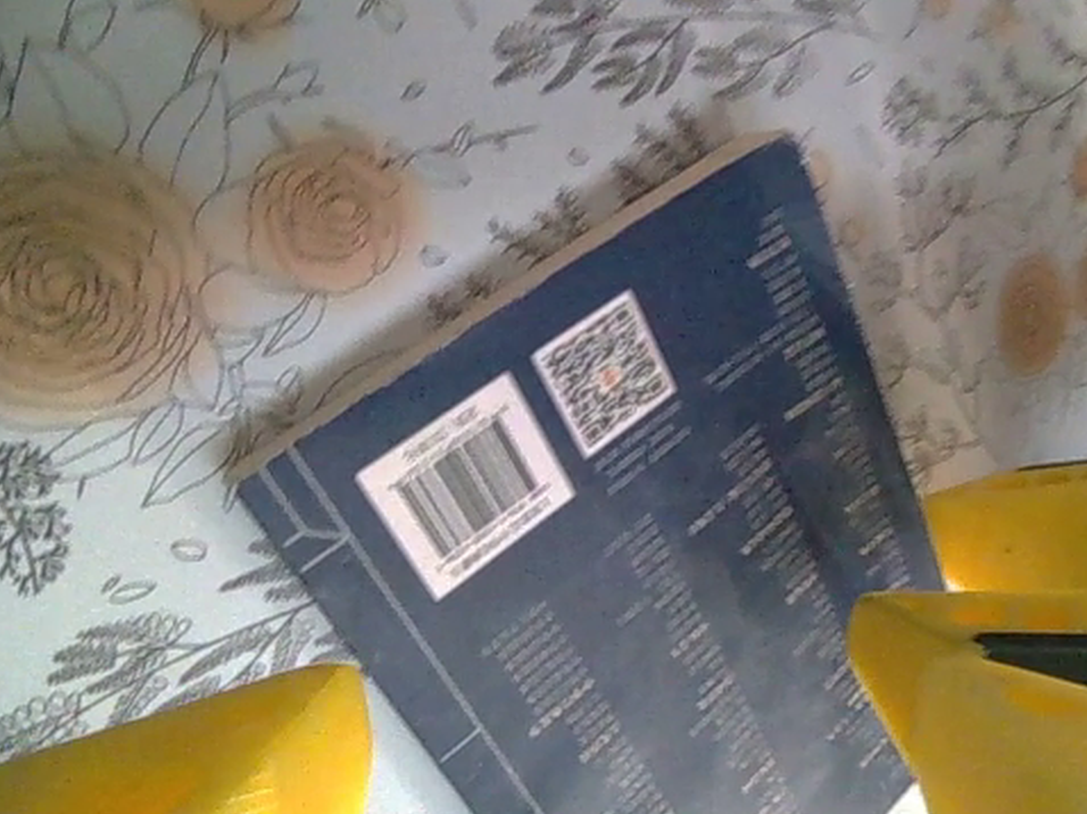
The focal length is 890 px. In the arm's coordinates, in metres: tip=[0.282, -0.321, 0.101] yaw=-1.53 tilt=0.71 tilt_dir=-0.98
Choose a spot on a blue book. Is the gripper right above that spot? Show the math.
Blue book: pixel (642, 583)
Spot straight below the gripper: (384, 541)
Offset right in the picture ≈ 0.055 m
Offset up in the picture ≈ -0.019 m
Picture right, in the arm's axes = (cos(yaw), sin(yaw)) = (cos(-1.53), sin(-1.53)) = (0.041, -0.999)
Picture up, in the arm's axes = (-sin(yaw), cos(yaw)) = (0.999, 0.041)
Move = offset right × picture right + offset up × picture up = 0.055 × (0.041, -0.999) + (-0.019) × (0.999, 0.041) = (-0.017, -0.056) m
Goal = tip + move = (0.282, -0.321) + (-0.017, -0.056) = (0.265, -0.377) m
Distance to move = √((-0.017)² + (-0.056)²) = 0.059 m
Lined up (within 0.02 m)? 0.059 ≥ 0.02, so no
